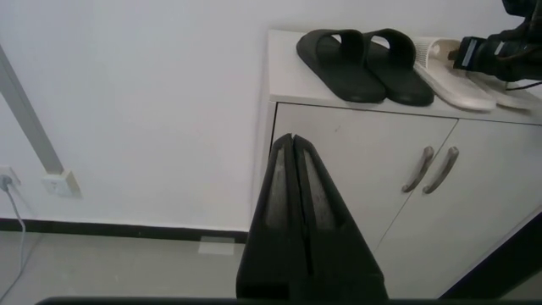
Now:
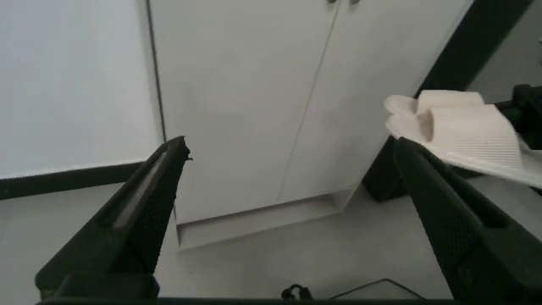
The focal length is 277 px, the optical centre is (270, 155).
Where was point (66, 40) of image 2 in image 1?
[214, 148]
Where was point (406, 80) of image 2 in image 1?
[481, 247]
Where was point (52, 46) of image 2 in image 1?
[204, 150]
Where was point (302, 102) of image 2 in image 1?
[374, 248]
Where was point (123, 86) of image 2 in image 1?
[240, 179]
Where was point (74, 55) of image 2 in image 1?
[215, 157]
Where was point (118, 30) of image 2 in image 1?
[248, 146]
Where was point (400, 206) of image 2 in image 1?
out of view
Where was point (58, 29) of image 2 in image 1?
[211, 142]
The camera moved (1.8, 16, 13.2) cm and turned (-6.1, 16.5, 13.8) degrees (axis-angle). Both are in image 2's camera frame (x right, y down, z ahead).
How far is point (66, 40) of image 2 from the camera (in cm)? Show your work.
Match in image 1: (214, 148)
Lens distortion: small
Corrected for the turn = (214, 148) rotated by (6.1, -16.5, -13.8) degrees = (119, 142)
Shift in y = 142 − 40 = 102 px
Pixels from centre = 142 − 155 = -13 px
Depth = (focal length × move down − pixels from centre × move ahead) / shift = (277 × 16 − (-13) × 13.2) / 102 = (4432 − (-171.6)) / 102 = 4603.6 / 102 = 45.1 cm
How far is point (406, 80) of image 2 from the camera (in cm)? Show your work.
Match in image 1: (481, 247)
Lens distortion: small
Corrected for the turn = (481, 247) rotated by (6.1, -16.5, -13.8) degrees = (382, 169)
Shift in y = 169 − 80 = 89 px
Pixels from centre = 169 − 155 = 14 px
Depth = (focal length × move down − pixels from centre × move ahead) / shift = (277 × 16 − 14 × 13.2) / 89 = (4432 − 184.8) / 89 = 4247.2 / 89 = 47.7 cm
